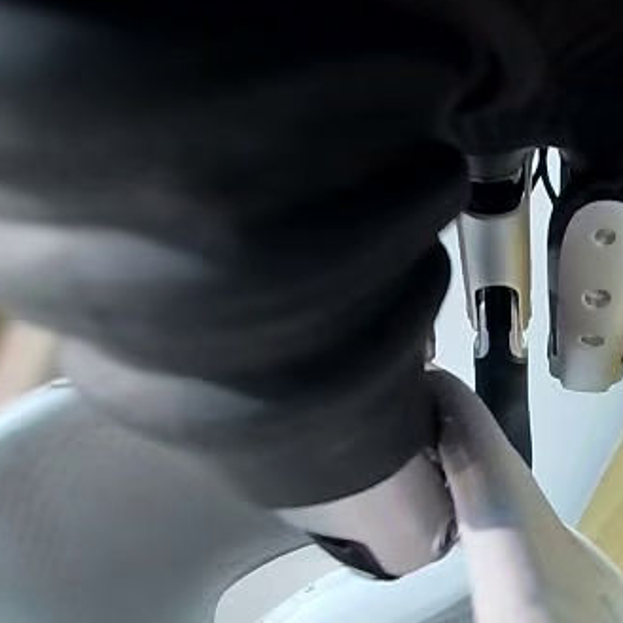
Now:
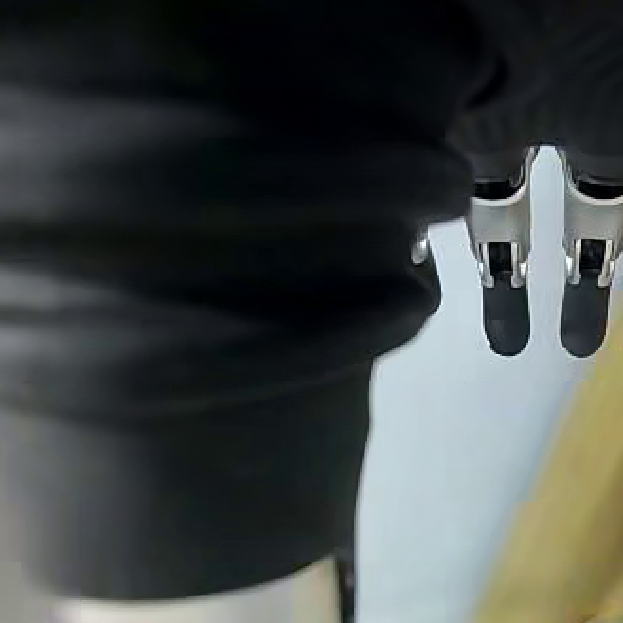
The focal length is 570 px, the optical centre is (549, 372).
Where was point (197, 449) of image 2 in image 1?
on the gripper
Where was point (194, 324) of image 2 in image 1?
on the gripper
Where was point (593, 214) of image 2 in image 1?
moved
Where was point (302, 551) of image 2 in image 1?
on the gripper
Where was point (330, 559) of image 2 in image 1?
on the gripper
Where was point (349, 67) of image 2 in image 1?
on the gripper
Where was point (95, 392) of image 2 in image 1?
on the gripper
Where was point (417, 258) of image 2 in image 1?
on the gripper
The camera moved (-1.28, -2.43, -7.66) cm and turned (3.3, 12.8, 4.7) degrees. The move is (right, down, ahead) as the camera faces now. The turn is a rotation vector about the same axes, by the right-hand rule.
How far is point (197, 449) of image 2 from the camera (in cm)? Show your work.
Same point in image 1: it moves with the camera, so can't triangulate
Depth ≈ 4.7 cm
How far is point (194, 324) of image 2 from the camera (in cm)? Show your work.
Same point in image 1: it moves with the camera, so can't triangulate
Depth ≈ 4.4 cm
